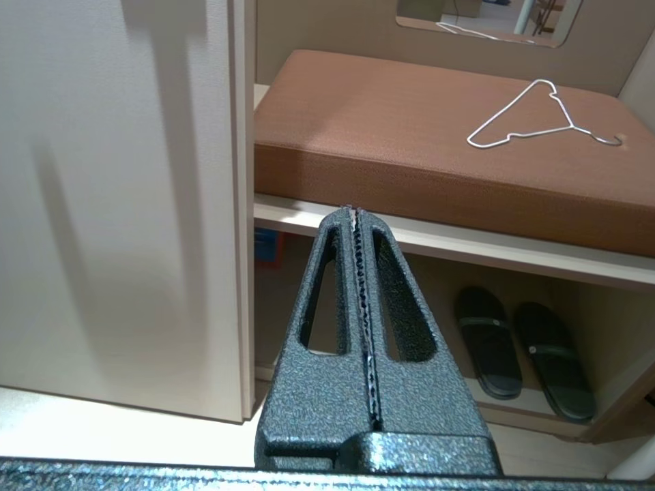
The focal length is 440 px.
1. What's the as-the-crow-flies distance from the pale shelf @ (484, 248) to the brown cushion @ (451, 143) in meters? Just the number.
0.161
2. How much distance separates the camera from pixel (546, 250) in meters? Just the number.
0.636
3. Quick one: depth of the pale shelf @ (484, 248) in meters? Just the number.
0.623
